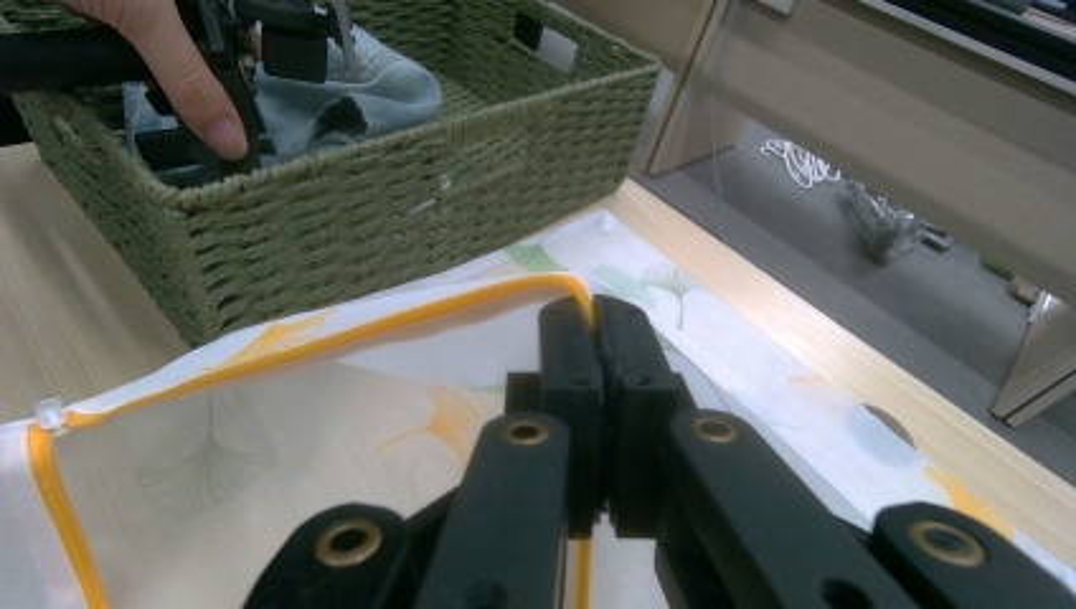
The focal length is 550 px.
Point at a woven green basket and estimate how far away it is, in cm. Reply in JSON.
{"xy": [260, 247], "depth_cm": 25.9}
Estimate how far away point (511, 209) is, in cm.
40.1
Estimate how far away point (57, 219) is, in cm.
35.0
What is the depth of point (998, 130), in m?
1.21
